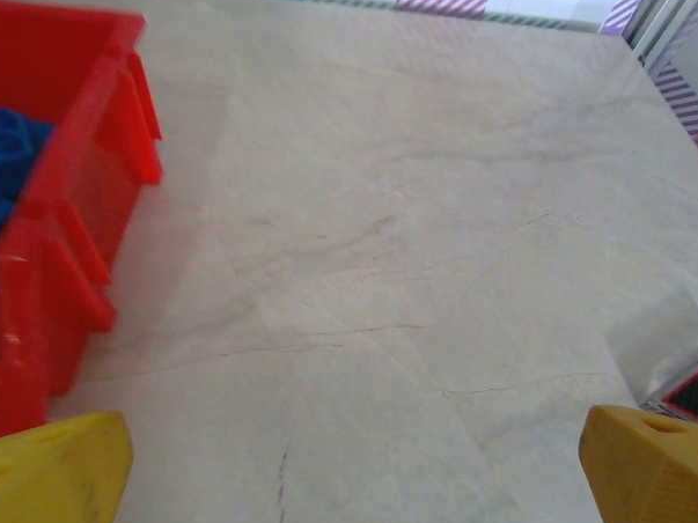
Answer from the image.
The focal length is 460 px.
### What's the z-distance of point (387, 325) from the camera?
22.0 centimeters

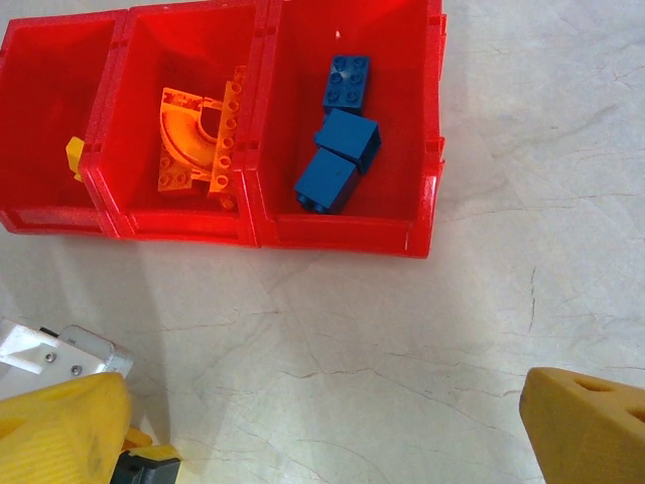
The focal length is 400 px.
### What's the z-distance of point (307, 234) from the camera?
27.9 centimeters

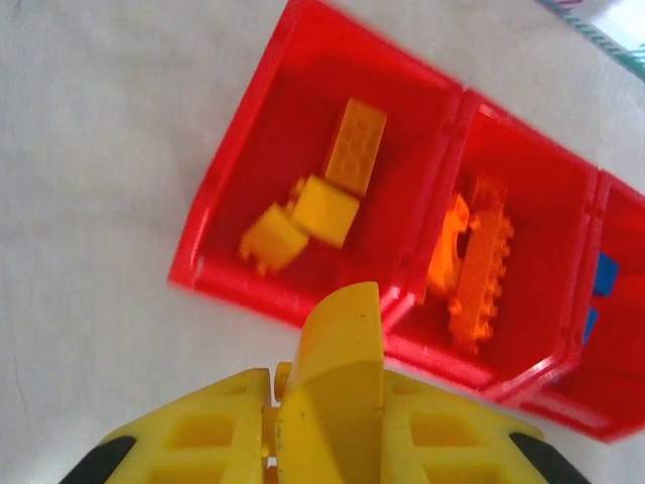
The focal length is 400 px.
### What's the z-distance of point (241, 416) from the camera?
6.8 centimeters

